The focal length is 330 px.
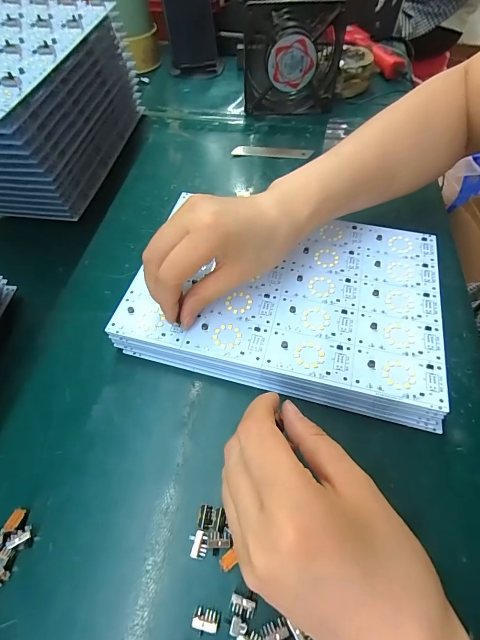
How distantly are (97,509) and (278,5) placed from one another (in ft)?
1.71

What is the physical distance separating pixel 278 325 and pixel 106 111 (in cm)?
32.0

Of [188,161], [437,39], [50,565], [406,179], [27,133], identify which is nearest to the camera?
[50,565]

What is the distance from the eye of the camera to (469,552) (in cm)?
19.7

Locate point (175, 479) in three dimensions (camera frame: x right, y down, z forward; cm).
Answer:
(-4.2, 10.4, 21.9)

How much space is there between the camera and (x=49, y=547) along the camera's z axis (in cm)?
19.9

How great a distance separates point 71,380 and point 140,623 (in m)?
0.16

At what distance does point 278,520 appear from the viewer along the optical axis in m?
0.12

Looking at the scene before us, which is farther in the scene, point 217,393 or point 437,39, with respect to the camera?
point 437,39

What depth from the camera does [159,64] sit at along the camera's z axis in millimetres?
547

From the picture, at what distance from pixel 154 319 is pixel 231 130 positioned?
32.1 cm

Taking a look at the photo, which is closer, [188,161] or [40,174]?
[40,174]

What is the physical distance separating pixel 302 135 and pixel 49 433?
436mm

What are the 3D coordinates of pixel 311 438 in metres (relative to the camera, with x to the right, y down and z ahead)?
(0.036, 0.059, 0.167)

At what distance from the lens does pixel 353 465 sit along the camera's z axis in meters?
0.16

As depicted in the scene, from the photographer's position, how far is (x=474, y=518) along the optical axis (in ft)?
0.68

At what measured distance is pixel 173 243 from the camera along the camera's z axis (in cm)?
21.2

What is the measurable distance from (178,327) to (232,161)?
26.5cm

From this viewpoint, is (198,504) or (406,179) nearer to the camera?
(198,504)

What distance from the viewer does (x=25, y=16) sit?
1.105 ft

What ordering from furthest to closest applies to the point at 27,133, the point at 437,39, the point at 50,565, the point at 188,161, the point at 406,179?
1. the point at 437,39
2. the point at 188,161
3. the point at 406,179
4. the point at 27,133
5. the point at 50,565

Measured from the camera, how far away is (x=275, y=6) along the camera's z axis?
0.38m

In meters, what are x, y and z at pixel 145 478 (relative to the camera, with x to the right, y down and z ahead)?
(-0.062, 0.104, 0.219)
